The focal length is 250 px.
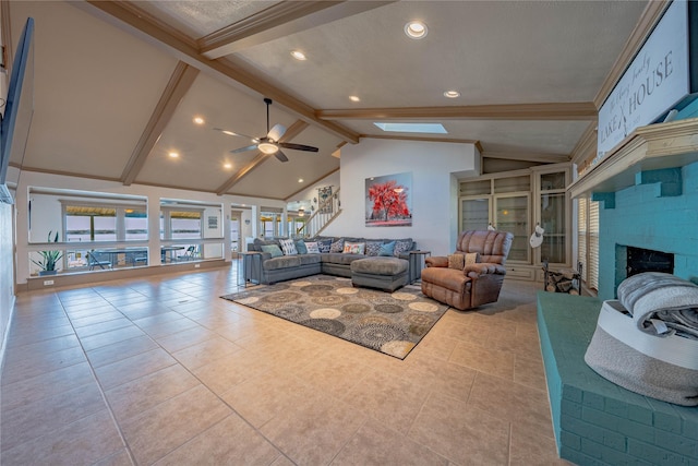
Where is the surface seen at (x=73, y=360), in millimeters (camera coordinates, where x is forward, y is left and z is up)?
(2152, 2371, -1099)

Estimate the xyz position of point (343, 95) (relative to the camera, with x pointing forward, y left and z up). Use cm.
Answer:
(378, 9, 208)

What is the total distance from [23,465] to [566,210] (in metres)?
6.92

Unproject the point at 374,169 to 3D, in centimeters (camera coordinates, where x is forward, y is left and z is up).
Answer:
(635, -65, 161)

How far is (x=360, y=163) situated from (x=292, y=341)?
201 inches

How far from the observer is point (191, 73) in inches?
140

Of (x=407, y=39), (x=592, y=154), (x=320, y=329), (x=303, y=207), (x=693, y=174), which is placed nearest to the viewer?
(x=693, y=174)

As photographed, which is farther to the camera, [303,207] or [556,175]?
[303,207]

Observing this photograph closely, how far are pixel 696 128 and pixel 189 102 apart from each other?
18.0 ft

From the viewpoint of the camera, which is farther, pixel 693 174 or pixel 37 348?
pixel 37 348

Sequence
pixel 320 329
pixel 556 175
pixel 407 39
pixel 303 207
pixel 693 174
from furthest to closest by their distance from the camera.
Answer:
1. pixel 303 207
2. pixel 556 175
3. pixel 320 329
4. pixel 407 39
5. pixel 693 174

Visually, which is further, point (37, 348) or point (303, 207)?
point (303, 207)

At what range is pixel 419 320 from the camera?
2.94 meters

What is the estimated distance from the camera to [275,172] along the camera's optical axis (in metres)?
7.52

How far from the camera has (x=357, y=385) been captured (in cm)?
179

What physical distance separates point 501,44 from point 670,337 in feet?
7.26

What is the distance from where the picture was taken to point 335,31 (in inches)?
90.0

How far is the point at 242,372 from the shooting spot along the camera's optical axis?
1.96 meters

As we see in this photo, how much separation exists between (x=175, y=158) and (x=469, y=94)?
598cm

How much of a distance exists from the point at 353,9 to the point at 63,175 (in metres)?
6.62

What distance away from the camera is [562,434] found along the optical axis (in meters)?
1.21

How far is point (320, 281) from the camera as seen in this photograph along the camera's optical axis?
5.15 meters

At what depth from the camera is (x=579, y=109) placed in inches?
111
